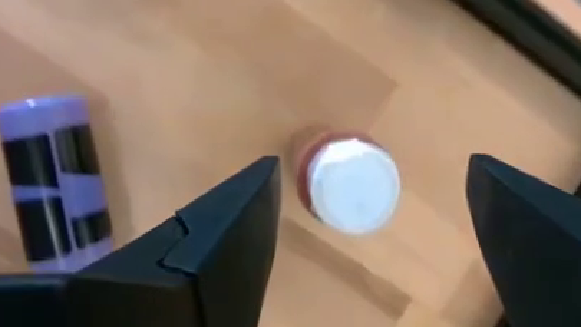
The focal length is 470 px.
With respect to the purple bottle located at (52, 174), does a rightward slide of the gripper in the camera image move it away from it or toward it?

away from it

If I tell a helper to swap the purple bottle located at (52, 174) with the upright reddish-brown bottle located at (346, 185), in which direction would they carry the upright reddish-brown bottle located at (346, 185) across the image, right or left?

left

